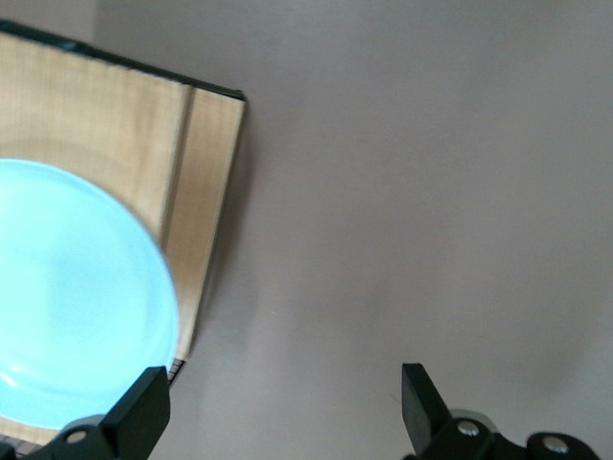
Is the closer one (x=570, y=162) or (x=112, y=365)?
(x=112, y=365)

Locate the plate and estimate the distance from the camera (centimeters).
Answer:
[63, 286], 26.4 centimeters

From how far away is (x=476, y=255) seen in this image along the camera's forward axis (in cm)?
39.9

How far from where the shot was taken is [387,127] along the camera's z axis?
371 millimetres

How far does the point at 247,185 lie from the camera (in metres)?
0.396

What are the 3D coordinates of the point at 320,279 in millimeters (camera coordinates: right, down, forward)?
(15, 52, 418)

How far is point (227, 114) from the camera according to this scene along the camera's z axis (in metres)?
0.364

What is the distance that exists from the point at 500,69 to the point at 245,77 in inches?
9.16

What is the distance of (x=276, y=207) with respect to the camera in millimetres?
400

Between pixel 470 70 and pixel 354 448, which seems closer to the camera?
pixel 470 70

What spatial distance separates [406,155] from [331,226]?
102 mm

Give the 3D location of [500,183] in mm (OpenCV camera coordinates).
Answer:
(187, -44, 377)

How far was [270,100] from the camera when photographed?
0.372m

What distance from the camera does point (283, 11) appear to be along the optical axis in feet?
1.151

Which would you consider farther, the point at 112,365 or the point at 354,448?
the point at 354,448

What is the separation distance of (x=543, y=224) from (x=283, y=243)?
259 mm

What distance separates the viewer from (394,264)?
1.338 feet

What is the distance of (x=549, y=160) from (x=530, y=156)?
18mm
